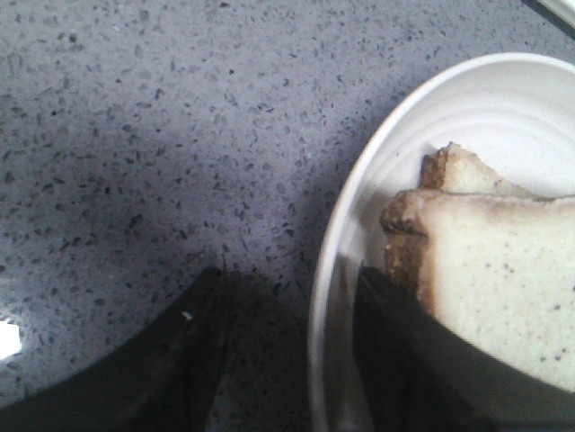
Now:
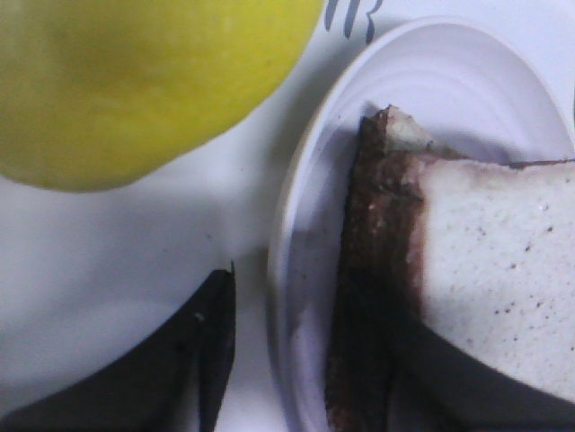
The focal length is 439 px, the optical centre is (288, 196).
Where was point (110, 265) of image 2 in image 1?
out of view
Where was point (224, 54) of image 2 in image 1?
out of view
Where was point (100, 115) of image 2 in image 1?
out of view
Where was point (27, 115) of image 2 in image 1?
out of view
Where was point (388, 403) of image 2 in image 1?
on the gripper
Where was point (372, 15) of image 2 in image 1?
out of view
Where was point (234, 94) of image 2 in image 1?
out of view
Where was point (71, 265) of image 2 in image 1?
out of view
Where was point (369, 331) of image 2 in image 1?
on the gripper
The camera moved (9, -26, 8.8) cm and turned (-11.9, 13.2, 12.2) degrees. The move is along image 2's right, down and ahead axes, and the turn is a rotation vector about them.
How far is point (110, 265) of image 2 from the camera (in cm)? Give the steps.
In image 1: out of view, so can't triangulate
Depth by eye ≈ 11.7 cm
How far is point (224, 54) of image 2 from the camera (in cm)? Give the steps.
In image 1: out of view, so can't triangulate
Depth by eye ≈ 7.9 cm
